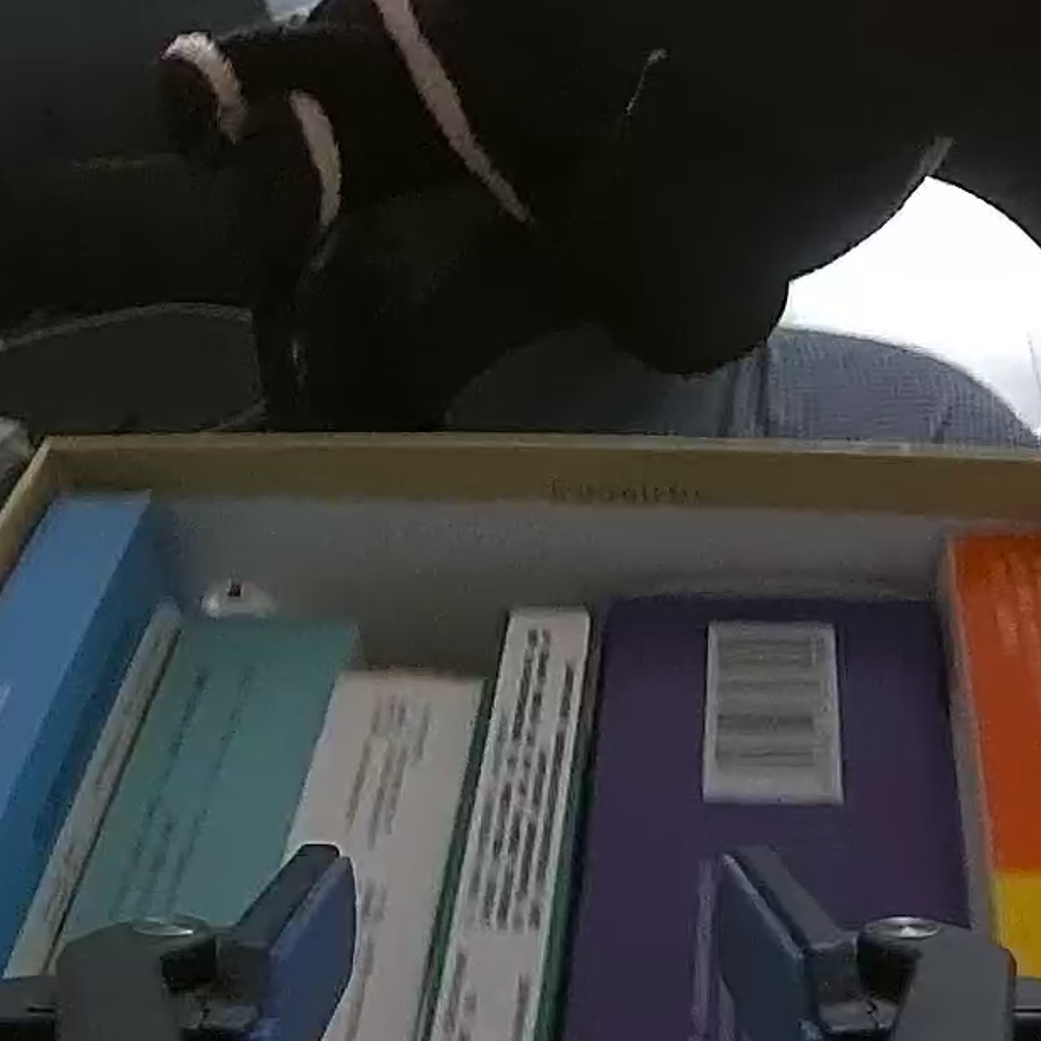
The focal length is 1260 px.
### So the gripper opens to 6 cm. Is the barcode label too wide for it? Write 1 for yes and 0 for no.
0

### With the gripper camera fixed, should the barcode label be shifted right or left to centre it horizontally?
Left

